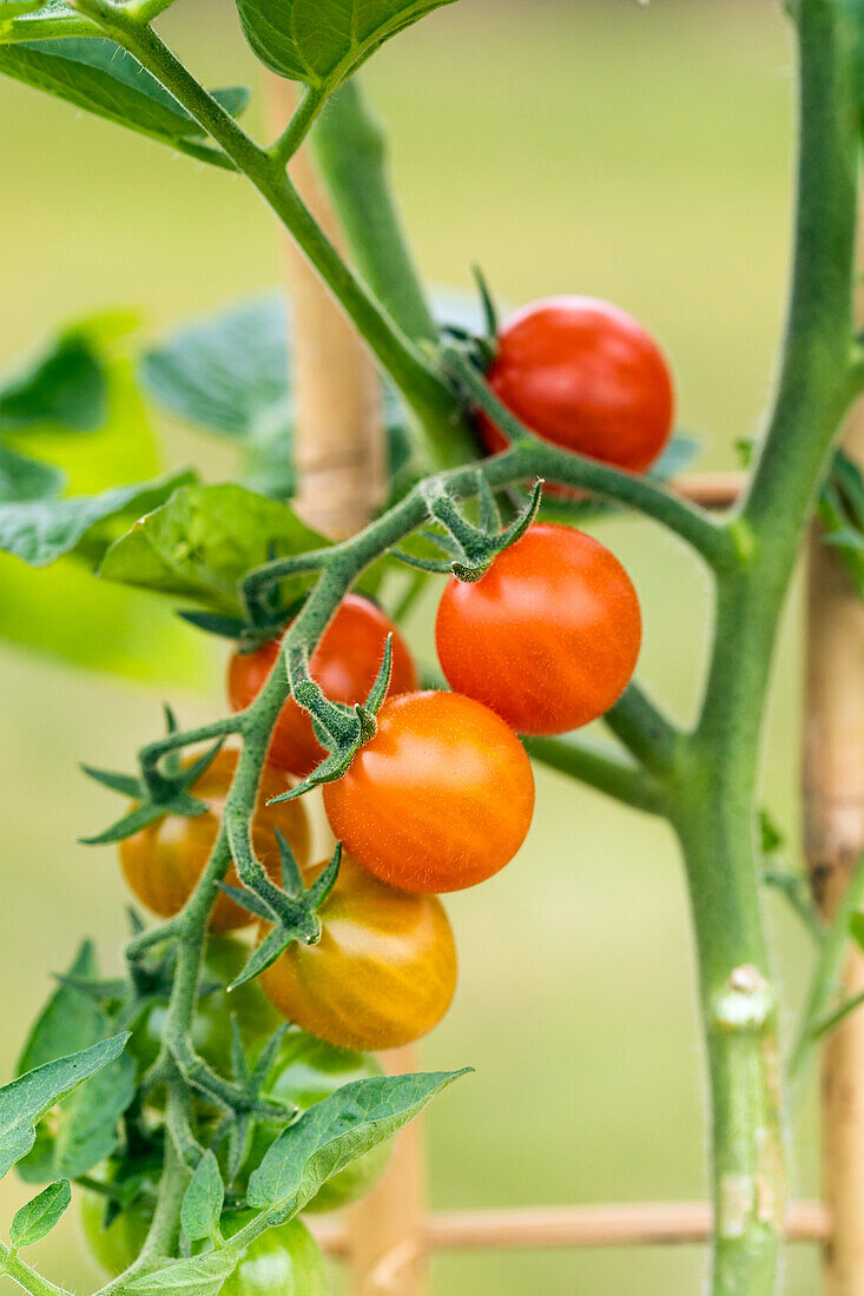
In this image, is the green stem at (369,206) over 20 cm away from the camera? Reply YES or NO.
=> YES
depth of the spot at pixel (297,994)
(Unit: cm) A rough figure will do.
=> about 27 cm
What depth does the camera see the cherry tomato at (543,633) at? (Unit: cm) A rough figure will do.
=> about 26 cm
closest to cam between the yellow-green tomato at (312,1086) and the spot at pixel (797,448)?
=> the yellow-green tomato at (312,1086)
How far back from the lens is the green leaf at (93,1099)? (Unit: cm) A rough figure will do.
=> about 27 cm
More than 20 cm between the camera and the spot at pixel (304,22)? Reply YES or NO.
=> YES
